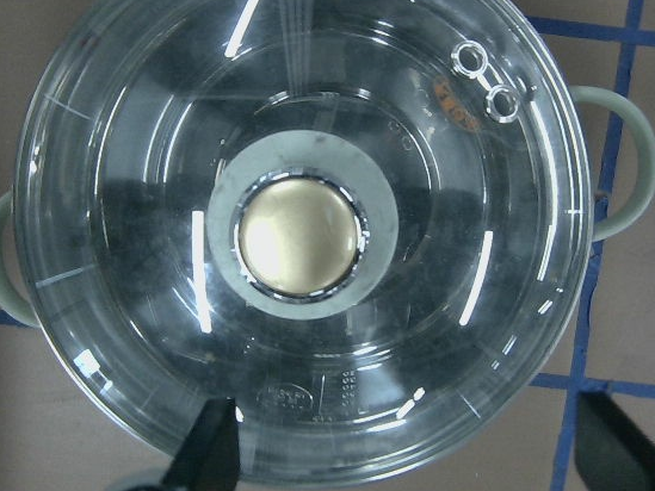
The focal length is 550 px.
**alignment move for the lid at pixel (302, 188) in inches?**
left by 1.2, up by 2.4

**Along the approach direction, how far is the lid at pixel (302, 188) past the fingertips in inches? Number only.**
0.8

